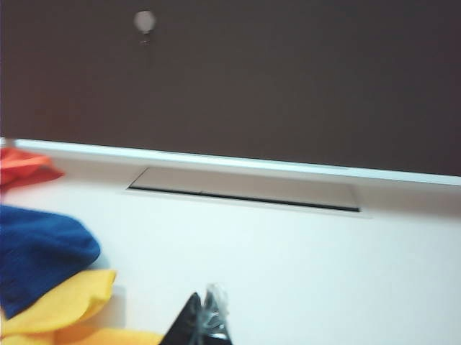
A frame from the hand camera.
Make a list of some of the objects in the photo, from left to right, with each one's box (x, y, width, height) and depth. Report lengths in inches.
- blue cloth: [0, 205, 100, 113]; 11.6 in
- red cloth: [0, 147, 64, 44]; 20.3 in
- yellow cloth: [1, 270, 161, 75]; 10.0 in

